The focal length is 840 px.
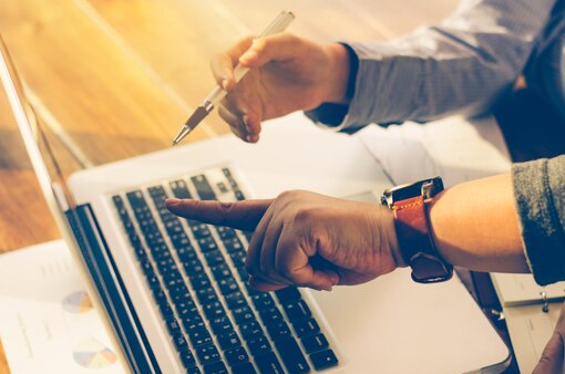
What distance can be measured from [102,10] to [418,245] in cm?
77

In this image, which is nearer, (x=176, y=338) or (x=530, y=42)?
(x=176, y=338)

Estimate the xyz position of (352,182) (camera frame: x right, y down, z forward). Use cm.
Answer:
(9, -1, 102)

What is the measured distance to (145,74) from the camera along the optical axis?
1.22 m

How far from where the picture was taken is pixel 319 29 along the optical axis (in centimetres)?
130

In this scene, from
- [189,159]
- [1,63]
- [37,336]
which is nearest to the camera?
[1,63]

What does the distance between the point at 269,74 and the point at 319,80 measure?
6 cm

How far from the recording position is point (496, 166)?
103cm

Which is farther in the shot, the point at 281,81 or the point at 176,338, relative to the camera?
the point at 281,81

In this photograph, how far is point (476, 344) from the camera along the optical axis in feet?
2.71

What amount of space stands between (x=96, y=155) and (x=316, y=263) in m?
0.41

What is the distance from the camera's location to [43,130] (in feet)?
3.67

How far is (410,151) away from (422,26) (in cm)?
24

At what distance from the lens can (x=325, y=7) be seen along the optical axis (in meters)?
1.35

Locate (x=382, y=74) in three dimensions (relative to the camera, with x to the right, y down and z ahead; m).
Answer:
(0.13, -0.14, 1.05)

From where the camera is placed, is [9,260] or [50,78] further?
[50,78]

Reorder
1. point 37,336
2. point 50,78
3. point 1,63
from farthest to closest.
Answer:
point 50,78, point 37,336, point 1,63

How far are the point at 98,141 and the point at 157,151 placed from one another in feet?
0.29

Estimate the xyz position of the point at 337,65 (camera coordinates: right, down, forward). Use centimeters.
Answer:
(7, -15, 105)

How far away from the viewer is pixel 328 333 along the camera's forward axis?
836 millimetres

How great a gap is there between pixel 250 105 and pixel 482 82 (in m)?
0.31

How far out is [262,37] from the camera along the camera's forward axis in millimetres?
999

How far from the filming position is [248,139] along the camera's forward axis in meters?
1.02
